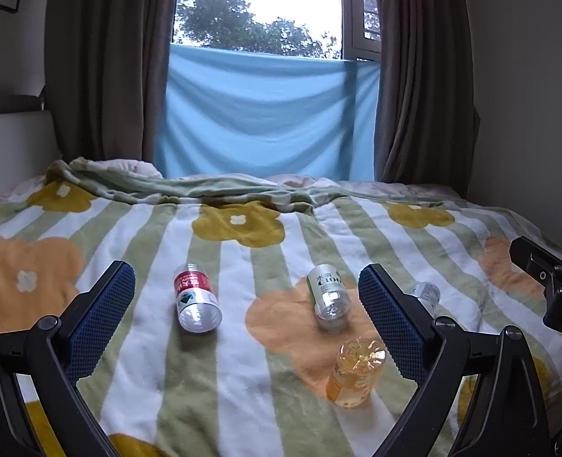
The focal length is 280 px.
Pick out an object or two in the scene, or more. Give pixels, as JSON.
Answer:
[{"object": "clear orange cup", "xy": [355, 372]}]

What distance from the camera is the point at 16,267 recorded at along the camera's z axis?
339 mm

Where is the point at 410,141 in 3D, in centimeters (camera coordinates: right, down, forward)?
(62.8, -38.7, 119.6)

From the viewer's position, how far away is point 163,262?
546mm

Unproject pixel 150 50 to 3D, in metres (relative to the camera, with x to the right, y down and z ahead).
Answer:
(-0.513, -0.699, 0.867)

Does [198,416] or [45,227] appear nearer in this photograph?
[198,416]

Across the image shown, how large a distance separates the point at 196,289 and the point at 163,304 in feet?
0.280

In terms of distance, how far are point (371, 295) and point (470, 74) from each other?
61.99 inches

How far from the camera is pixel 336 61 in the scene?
1.186m

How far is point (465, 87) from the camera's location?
43.61 inches

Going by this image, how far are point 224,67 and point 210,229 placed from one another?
834 millimetres

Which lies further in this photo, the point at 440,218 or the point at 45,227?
the point at 440,218

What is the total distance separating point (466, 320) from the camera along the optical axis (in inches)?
16.80

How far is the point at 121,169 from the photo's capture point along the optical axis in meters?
0.802

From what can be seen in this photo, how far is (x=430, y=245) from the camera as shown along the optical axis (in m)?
0.674

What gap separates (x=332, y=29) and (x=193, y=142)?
0.914 metres

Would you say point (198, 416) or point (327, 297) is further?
point (327, 297)

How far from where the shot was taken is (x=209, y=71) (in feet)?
3.594
